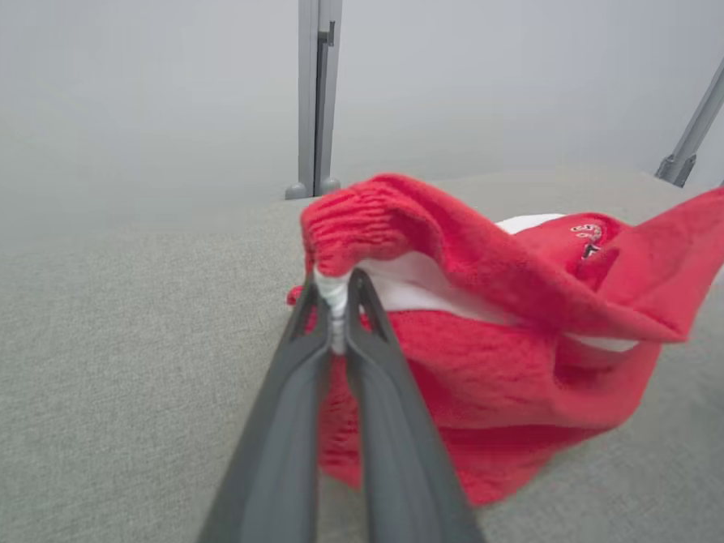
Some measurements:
Measured from the camera, the spot at <594, 93> sits behind the spot at <36, 132> by 34.8 cm.
The estimated depth of the spot at <259, 268> from the camera is 31.3 cm.
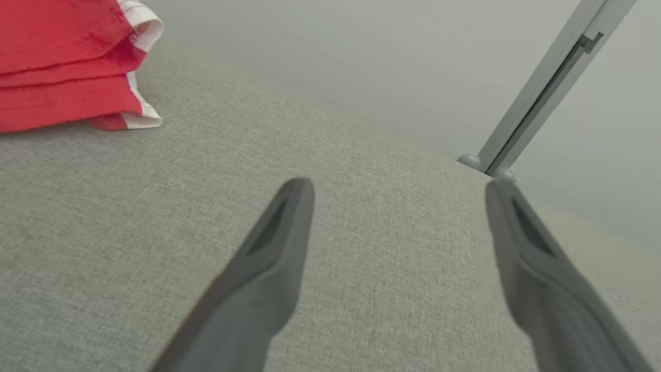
Measured from the camera, the spot at <152, 128> sits behind the spot at <155, 271> by 8.1 cm.
The estimated depth of the spot at <337, 297> from the camera is 25.8 cm.
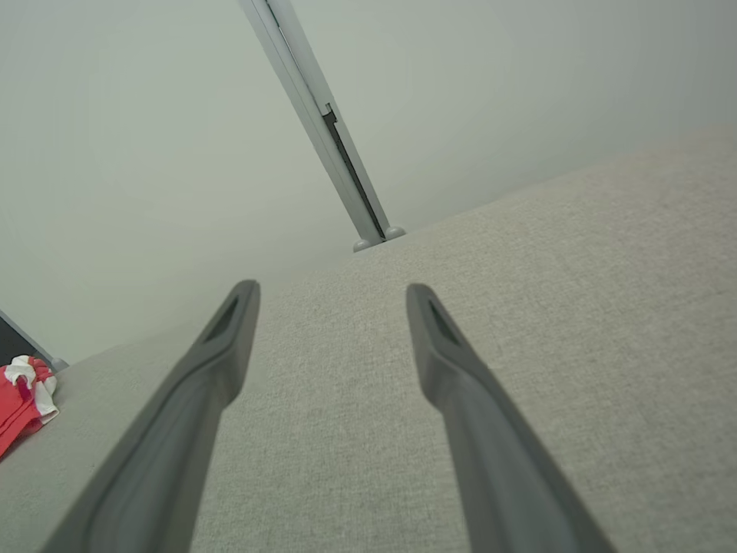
Measured from the camera, the spot at <174, 223> sits behind the spot at <626, 212> by 44.8 cm.
The estimated depth of the spot at <149, 34> from the camera is 56.8 cm.
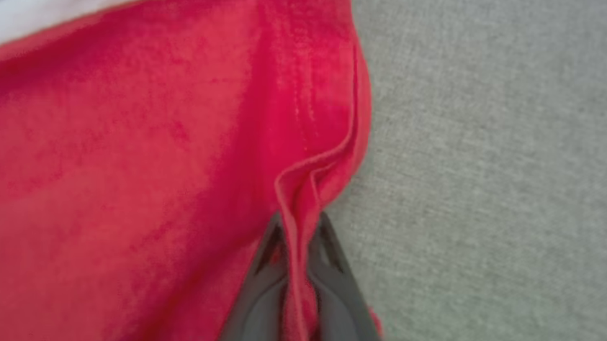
The estimated depth of the spot at <202, 204> from the camera is 9.5 cm.
